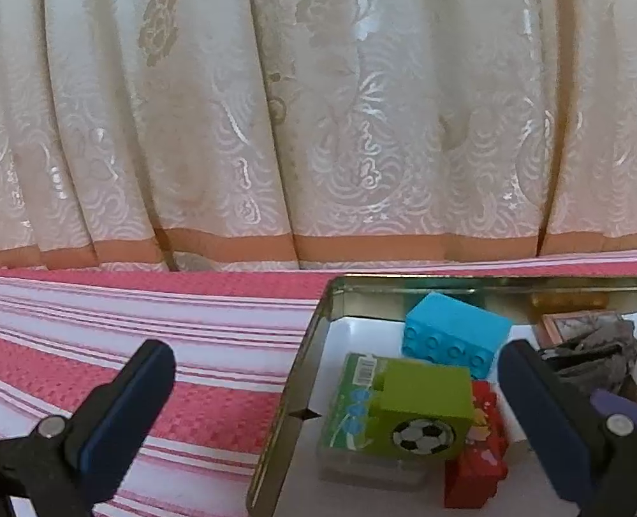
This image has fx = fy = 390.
What's the range from the camera to pixel column 567, row 198? No need to be exact.
=> 14 inches
Distance between pixel column 97, row 206 and pixel column 391, row 461 please
No need to be exact.
=> 15 inches
how far pixel column 221, row 408 from pixel column 206, row 209
No need to be exact.
=> 9 inches
depth of pixel column 221, row 408
No need to be exact.
=> 9 inches
Looking at this photo, what's the depth of pixel column 431, row 451? No need to be exact.
=> 6 inches
Determine whether pixel column 206, row 209 is located at a distance greater than 10 inches from the camera.
=> yes
When you look at this photo, can you tell me which of the two, pixel column 391, row 461 or pixel column 563, row 36, is positioned farther away from the camera that took it?
=> pixel column 563, row 36
Camera-to-pixel column 97, row 206 range? No need to be exact.
=> 15 inches
